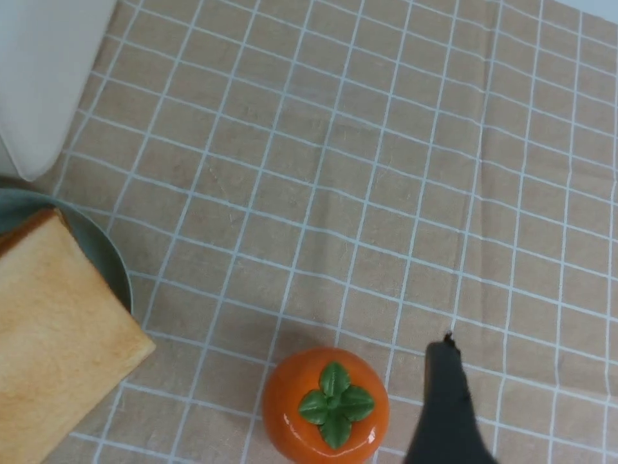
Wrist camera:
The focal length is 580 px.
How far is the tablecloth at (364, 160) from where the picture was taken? 53.4 centimeters.
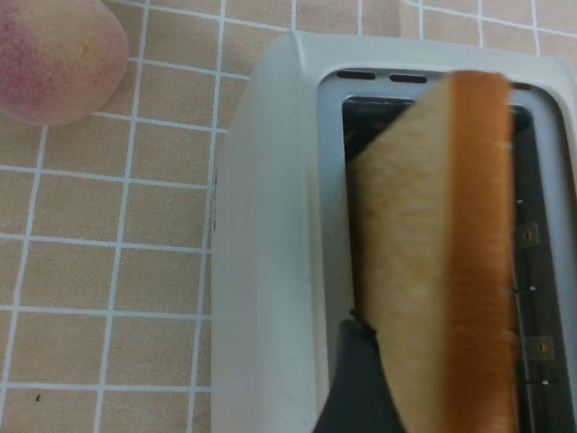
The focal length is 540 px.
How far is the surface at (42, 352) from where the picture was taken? 27.6 centimeters.
